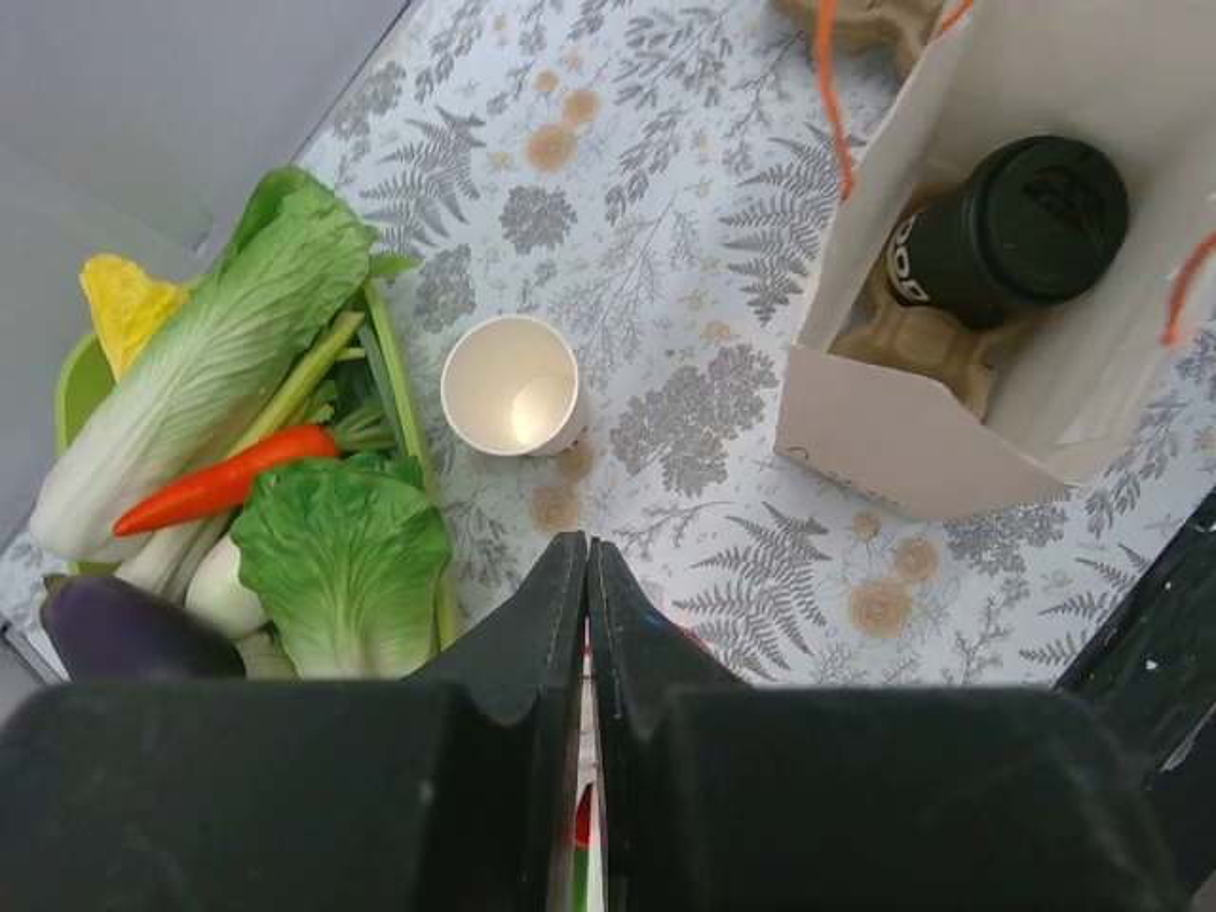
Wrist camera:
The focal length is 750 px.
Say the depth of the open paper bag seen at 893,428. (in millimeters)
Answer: 317 mm
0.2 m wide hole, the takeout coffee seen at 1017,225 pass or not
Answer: yes
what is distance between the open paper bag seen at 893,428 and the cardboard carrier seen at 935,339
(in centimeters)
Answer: 19.4 cm
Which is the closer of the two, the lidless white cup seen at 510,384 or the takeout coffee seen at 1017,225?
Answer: the takeout coffee
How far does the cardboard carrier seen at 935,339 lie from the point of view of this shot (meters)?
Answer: 0.475 m
